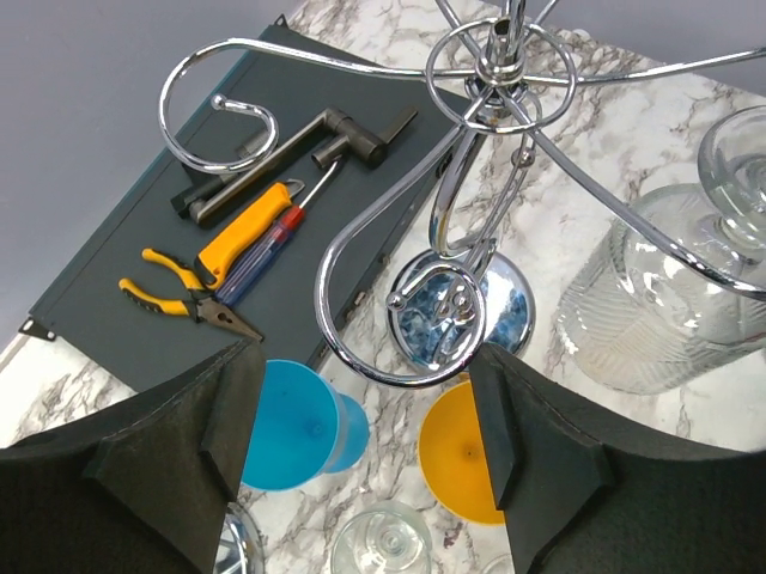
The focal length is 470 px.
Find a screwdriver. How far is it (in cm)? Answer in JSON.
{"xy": [256, 260], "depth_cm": 46.0}
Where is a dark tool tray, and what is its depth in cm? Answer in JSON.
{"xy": [145, 347], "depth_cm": 45.8}
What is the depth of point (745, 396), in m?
0.43
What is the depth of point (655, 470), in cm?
5.0
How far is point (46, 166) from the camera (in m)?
0.47
